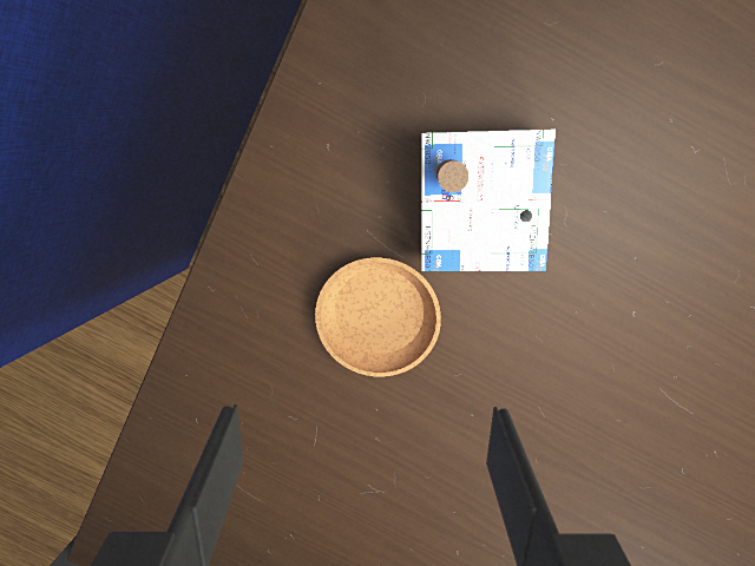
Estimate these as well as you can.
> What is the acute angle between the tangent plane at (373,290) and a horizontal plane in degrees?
0
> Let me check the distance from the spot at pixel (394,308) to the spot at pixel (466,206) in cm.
13.2
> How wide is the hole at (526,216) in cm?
1.0
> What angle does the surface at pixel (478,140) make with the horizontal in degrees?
0
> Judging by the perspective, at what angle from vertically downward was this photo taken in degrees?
16
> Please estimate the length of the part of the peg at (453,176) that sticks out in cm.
4.1
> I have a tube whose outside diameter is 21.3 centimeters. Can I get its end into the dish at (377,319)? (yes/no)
no
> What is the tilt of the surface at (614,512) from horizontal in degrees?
0
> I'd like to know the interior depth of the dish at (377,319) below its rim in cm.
2.0
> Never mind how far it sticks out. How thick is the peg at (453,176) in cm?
2.2
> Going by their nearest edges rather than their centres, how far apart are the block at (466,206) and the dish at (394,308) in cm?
1.0
